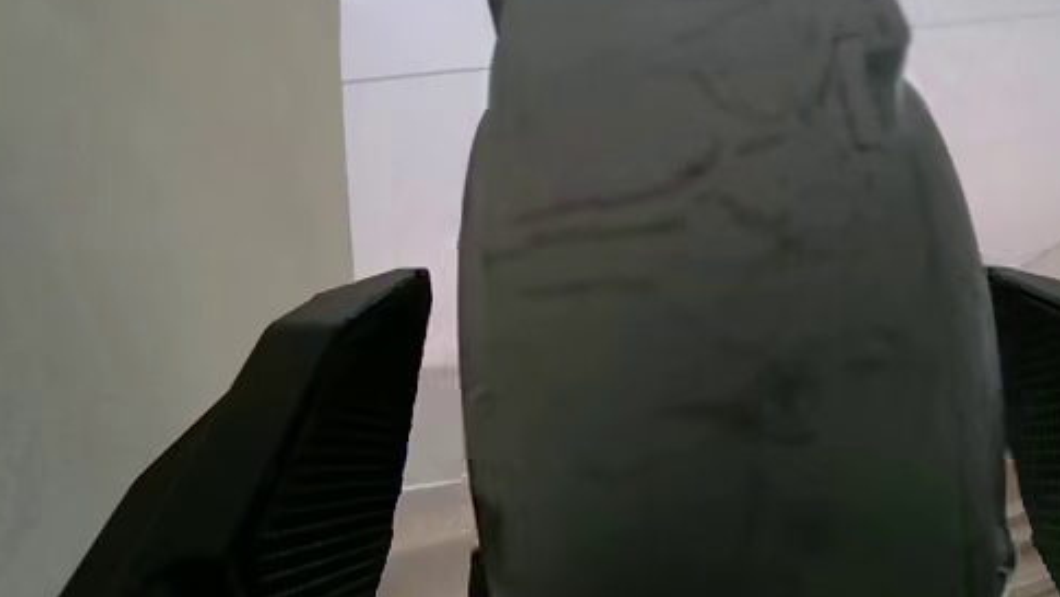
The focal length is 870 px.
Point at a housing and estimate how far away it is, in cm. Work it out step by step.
Position in the image: (720, 344)
Edges: (461, 332), (988, 294)
Apparent size = √((988 - 461)² + (332 - 294)²) = 528 px
True size ≈ 4.4 cm
Depth = focal length · true size / apparent size = 870 · 4.4 / 528 = 7.3 cm
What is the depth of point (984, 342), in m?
0.072
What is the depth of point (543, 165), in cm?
7.8
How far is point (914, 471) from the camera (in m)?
0.065
